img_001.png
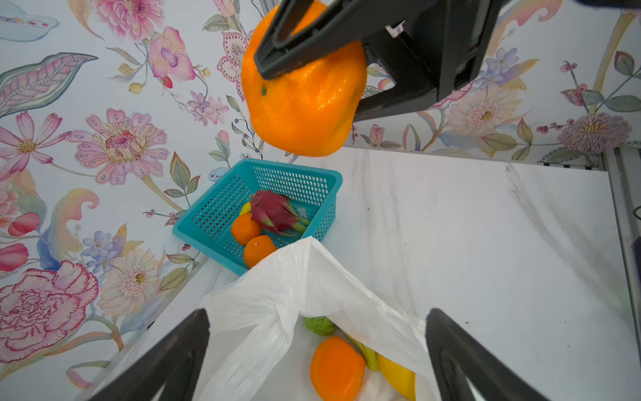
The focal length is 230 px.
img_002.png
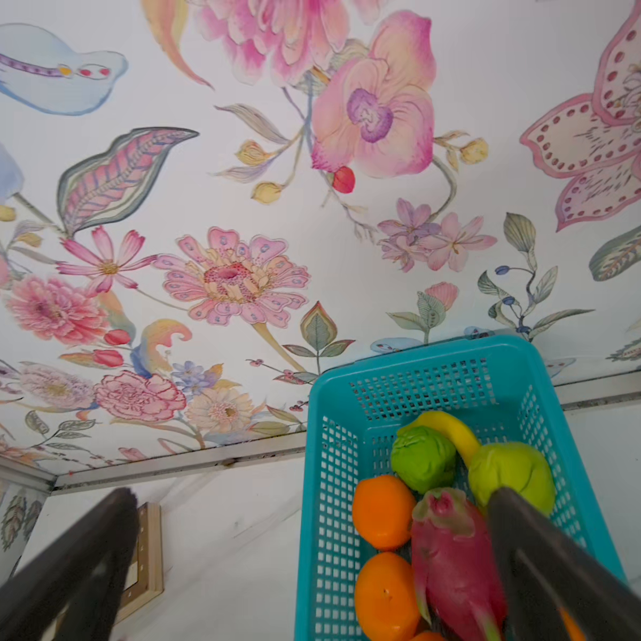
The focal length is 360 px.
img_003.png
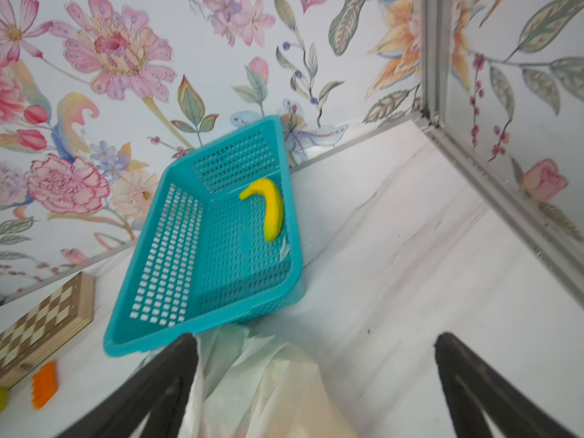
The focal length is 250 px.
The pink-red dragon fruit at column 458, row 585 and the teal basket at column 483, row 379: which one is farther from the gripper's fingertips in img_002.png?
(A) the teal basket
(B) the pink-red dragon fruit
A
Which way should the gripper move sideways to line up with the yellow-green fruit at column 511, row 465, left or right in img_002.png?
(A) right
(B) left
A
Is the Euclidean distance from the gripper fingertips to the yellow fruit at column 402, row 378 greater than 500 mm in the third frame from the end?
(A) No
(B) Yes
A
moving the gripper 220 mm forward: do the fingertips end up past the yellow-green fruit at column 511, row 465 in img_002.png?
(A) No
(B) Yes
B
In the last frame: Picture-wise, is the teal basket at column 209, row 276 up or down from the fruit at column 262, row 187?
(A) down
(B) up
A
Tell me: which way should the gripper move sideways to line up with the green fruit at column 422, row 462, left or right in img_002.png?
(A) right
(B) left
A
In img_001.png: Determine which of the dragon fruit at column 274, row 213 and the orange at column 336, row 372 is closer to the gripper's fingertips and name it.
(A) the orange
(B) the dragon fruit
A
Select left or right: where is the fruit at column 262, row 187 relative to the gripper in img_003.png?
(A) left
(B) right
A
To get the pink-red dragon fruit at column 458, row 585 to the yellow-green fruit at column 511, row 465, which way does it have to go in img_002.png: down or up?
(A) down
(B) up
B
